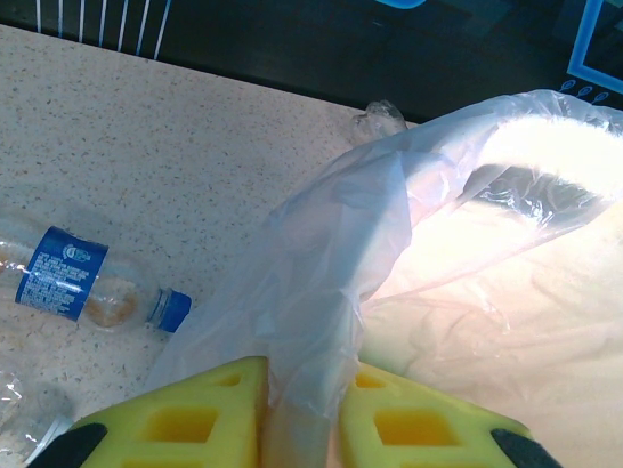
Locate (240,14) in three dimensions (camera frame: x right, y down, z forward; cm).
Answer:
(-7.1, -21.7, 42.8)

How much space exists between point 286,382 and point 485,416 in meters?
0.032

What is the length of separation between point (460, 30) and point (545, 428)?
0.407 meters

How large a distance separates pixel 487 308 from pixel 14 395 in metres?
0.310

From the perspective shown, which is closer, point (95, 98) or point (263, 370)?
point (263, 370)

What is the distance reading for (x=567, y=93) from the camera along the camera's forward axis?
618 mm

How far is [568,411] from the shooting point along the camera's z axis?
10.25 inches

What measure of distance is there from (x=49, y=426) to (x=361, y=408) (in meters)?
0.309

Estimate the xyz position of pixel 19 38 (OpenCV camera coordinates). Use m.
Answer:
(-0.273, -0.183, 0.394)

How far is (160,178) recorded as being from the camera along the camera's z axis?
40.5cm

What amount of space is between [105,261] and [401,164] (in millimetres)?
255

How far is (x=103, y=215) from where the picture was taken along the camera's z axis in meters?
0.367

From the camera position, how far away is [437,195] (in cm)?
11.8

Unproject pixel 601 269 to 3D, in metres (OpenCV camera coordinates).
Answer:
(0.146, 0.018, 0.230)

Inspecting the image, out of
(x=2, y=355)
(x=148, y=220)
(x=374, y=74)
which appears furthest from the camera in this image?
(x=374, y=74)

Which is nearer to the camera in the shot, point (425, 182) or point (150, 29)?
point (425, 182)

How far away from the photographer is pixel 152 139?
0.417m

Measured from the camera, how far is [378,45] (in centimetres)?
48.9

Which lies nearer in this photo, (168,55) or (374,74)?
(168,55)

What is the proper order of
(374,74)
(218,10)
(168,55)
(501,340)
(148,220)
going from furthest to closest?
(374,74) → (168,55) → (218,10) → (148,220) → (501,340)

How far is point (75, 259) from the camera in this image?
29.0cm

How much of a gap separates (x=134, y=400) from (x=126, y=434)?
1.0cm

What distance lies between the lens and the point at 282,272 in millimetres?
109
